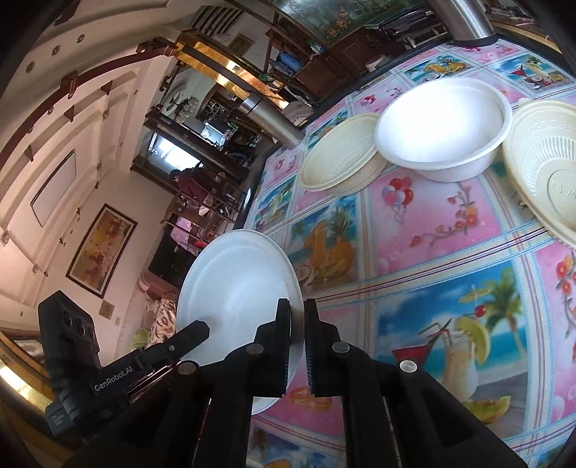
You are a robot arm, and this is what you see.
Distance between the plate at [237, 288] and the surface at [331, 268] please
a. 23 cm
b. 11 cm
b
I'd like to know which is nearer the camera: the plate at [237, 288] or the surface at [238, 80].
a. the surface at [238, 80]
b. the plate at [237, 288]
b
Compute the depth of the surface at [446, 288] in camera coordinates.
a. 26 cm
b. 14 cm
b
